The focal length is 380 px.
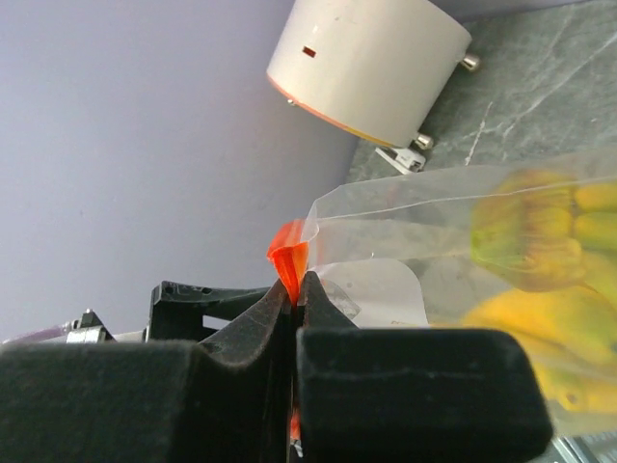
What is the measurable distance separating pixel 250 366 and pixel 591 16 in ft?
1.81

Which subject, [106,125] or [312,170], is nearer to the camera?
[106,125]

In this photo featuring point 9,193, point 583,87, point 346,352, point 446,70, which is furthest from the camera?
point 9,193

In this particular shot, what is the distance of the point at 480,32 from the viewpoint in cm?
54.6

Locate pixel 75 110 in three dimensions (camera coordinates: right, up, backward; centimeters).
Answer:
(-36.6, 18.0, -57.1)

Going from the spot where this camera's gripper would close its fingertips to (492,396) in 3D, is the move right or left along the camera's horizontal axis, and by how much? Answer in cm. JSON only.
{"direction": "right", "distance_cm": 1.8}

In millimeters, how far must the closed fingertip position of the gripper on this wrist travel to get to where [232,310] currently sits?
225

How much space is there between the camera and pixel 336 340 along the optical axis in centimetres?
3.5

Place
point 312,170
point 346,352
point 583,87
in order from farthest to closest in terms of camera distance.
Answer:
point 312,170, point 583,87, point 346,352

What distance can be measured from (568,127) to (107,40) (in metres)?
0.64

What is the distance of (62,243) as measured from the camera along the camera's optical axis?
61.9 cm

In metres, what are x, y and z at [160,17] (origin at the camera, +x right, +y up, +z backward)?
(-0.241, 0.327, -0.582)

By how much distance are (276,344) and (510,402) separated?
51 millimetres

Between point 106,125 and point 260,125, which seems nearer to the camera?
point 106,125

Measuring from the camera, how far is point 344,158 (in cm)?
80.4

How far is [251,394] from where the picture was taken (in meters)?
0.05

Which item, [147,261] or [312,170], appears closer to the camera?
[147,261]

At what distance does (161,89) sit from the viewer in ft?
2.01

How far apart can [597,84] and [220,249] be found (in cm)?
63.2

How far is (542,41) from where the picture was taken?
0.46 m

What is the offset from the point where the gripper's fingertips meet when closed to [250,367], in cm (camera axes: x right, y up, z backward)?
(-0.4, 0.1, 10.6)

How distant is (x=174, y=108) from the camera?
0.63 m

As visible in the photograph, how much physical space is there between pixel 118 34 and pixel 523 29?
575 mm

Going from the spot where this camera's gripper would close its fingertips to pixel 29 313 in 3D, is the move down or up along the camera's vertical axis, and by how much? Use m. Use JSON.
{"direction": "down", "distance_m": 0.124}

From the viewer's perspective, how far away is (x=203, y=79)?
0.64m

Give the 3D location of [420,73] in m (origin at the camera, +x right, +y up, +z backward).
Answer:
(0.134, 0.197, -0.481)

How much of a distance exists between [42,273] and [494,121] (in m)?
0.73
